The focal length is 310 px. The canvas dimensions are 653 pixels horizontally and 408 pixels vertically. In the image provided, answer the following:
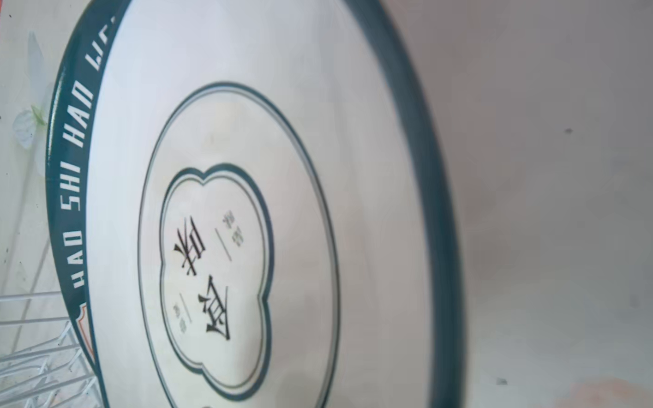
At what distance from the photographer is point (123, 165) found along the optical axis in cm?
15.2

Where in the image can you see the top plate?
[278,147]

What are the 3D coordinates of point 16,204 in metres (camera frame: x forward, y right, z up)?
(0.299, -0.344, 0.002)

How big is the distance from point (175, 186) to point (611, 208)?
0.520ft

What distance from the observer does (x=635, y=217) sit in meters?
0.099

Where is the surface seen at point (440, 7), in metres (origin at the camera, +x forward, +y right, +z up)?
(0.118, 0.036, 0.059)

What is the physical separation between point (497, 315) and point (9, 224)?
478mm

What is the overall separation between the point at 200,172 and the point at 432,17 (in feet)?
0.338

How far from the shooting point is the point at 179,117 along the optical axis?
0.135 m

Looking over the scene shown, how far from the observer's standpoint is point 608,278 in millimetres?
101

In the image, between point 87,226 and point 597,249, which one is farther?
point 87,226

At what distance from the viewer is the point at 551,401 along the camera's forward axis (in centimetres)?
10.5

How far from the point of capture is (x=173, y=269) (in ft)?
0.480

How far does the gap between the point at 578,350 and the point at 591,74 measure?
75 millimetres

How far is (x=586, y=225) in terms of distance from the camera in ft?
0.338

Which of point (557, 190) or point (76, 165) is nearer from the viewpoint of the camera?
point (557, 190)

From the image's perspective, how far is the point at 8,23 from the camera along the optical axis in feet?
0.905

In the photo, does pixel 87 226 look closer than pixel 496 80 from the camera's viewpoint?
No
